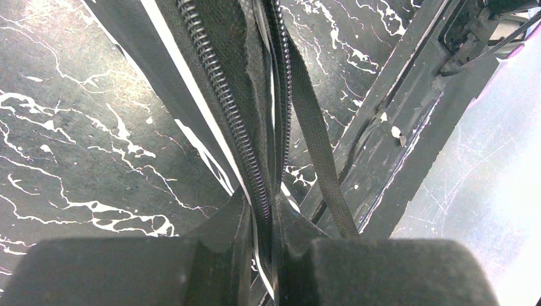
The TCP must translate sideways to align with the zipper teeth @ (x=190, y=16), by 18 mm left.
